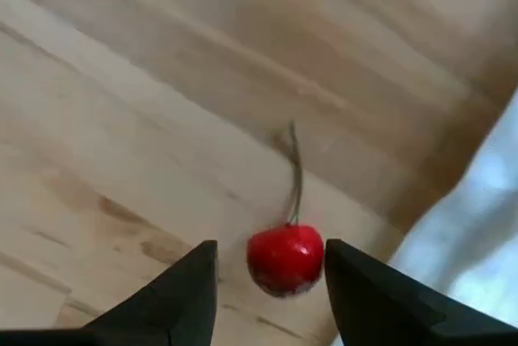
the red cherry seen at [285, 259] left-right offset (cm; count right as positive) = 0.2
